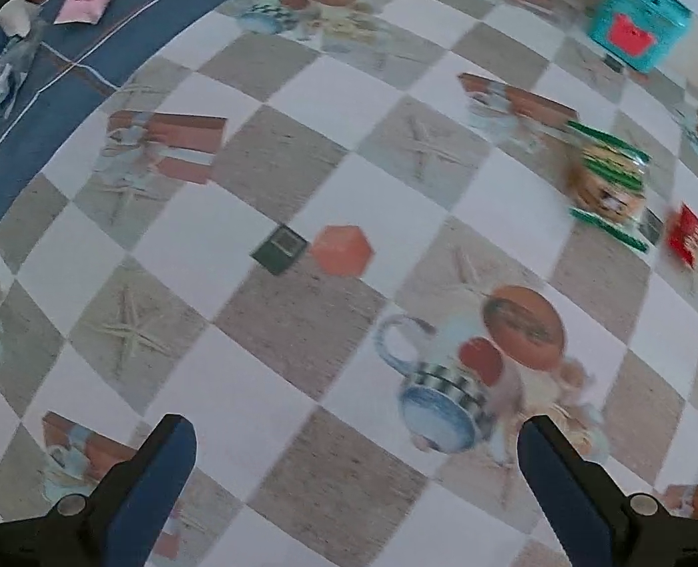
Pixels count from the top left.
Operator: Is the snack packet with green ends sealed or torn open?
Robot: It looks sealed
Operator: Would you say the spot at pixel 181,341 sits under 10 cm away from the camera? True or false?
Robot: false
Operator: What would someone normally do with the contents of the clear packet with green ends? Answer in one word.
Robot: Eat
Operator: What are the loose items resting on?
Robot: A checkered, printed tablecloth
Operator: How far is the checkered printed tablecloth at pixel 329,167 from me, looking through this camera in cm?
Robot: 22.6
